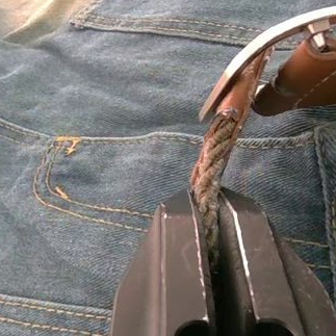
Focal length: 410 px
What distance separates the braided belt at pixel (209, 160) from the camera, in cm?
8.8 cm.
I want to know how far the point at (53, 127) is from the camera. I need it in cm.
19.9 cm.
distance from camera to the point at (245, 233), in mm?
71 mm.
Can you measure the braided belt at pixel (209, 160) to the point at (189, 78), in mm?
99 mm.
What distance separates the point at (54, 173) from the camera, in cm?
17.5 cm.
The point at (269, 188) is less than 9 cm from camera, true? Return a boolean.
False
